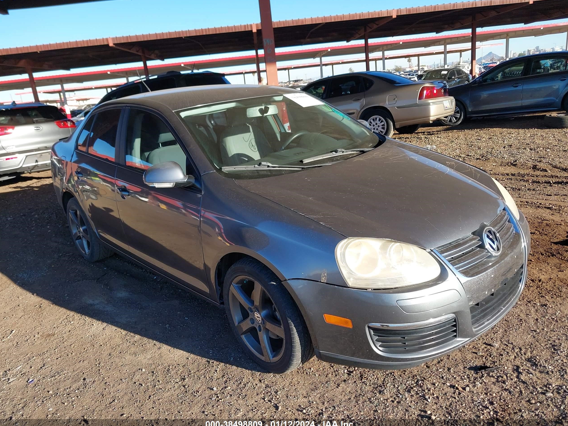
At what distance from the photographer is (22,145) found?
837 centimetres

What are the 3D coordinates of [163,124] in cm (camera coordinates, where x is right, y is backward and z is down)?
(-89, -333, -66)

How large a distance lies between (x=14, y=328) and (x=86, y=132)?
1912mm

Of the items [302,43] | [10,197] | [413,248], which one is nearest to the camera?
[413,248]

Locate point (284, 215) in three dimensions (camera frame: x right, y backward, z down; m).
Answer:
(0.00, -2.48, 0.01)

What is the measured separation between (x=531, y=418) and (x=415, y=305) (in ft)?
2.58

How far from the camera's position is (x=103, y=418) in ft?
8.36

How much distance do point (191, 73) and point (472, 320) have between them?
27.2 feet

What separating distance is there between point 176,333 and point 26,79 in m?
48.4

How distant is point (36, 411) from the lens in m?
2.67

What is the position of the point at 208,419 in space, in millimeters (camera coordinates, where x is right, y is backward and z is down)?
(-412, -2454, 1127)

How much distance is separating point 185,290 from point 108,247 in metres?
1.30

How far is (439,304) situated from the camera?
223 centimetres

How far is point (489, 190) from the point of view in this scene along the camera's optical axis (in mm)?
2939

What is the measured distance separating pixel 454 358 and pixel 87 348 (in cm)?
253

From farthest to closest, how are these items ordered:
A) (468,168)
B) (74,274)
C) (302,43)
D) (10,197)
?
(302,43), (10,197), (74,274), (468,168)

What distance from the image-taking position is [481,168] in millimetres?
6969

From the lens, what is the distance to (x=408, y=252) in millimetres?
2277

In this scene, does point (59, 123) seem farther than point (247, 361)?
Yes

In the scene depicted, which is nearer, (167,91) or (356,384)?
(356,384)

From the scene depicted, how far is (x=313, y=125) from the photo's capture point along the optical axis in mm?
3766

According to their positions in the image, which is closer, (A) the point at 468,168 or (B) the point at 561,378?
(B) the point at 561,378

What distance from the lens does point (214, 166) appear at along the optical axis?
118 inches
